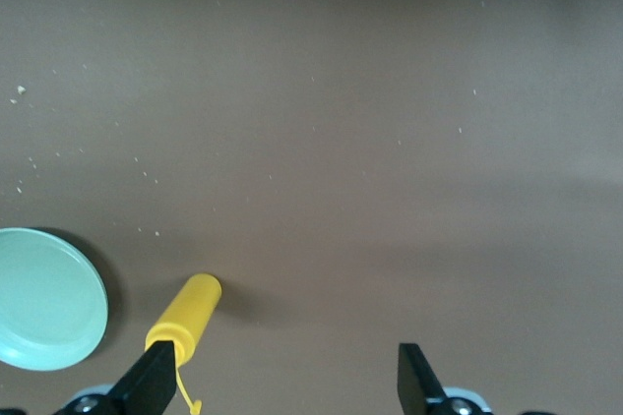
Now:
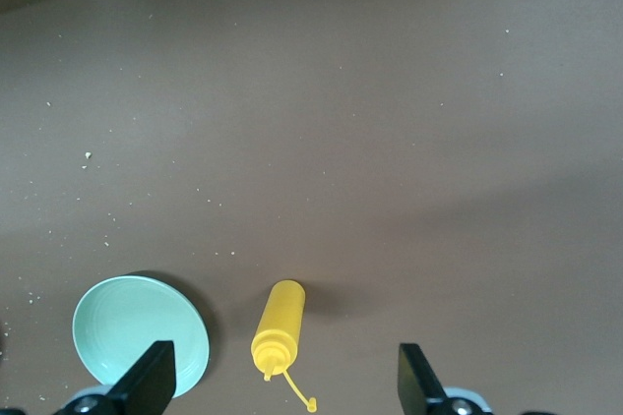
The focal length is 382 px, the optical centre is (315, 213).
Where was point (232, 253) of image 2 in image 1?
[156, 233]
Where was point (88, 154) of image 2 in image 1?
[21, 89]
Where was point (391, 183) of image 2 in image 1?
[333, 204]
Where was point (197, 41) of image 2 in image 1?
[174, 8]
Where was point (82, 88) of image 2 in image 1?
[32, 15]
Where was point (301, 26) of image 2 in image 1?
[285, 26]
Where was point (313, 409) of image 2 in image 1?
[196, 413]
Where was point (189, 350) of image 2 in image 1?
[84, 323]
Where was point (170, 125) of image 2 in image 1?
[123, 85]
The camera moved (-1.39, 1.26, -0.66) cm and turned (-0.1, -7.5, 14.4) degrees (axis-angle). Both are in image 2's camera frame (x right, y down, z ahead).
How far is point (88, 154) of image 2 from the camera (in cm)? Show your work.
Same point in image 1: (21, 89)
Lens distortion: small
With the camera's turn undone = (21, 89) rotated by (0.1, 7.5, -14.4) degrees = (74, 164)
Shift in x = 74 - 88 = -14 px
Pixels from centre = 74 - 315 = -241 px
Depth = (focal length * move right - pixels from centre * move ahead) / shift = (382 * (-1.39) - (-241) * (-0.66)) / (-14) = (-530.98 - 159.06) / (-14) = -690.04 / (-14) = 49.3 cm
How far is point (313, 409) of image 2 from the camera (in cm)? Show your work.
Same point in image 1: (196, 413)
Lens distortion: small
With the camera's turn undone = (196, 413) rotated by (0.1, 7.5, -14.4) degrees = (300, 424)
Shift in y = 424 - 409 = 15 px
Pixels from centre = 424 - 213 = 211 px
Depth = (focal length * move down - pixels from centre * move ahead) / shift = (382 * 1.26 - 211 * (-0.66)) / 15 = (481.32 - (-139.26)) / 15 = 620.58 / 15 = 41.4 cm
